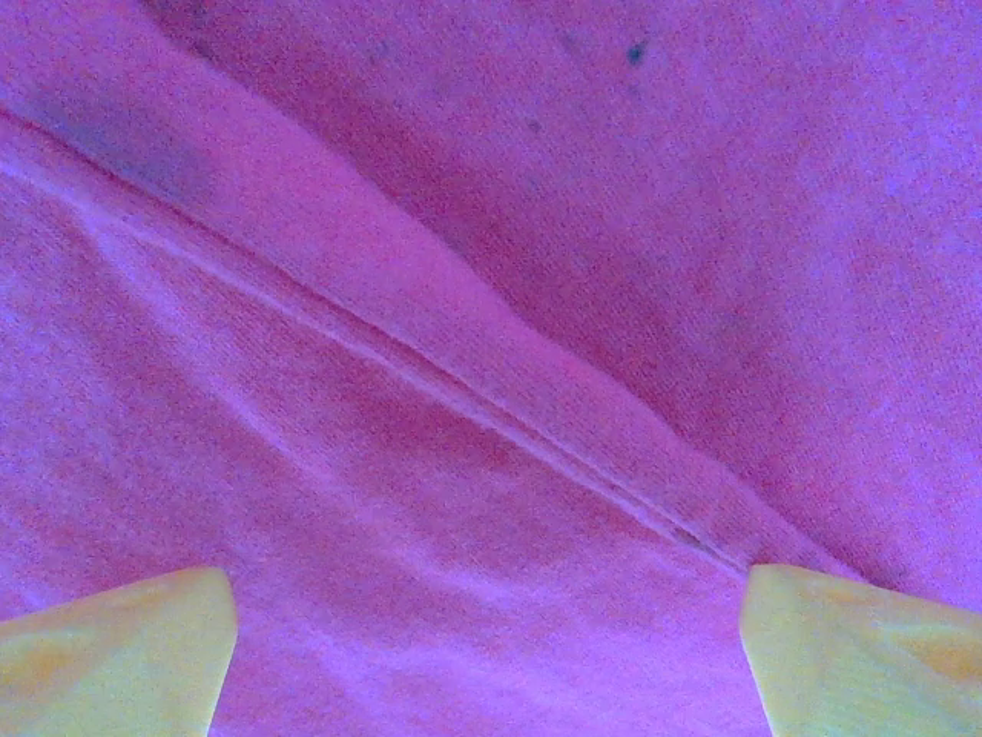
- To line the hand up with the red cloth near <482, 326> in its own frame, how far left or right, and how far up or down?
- Left by 0.1 cm, up by 4.2 cm.
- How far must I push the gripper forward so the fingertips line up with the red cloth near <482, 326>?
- 0.8 cm.
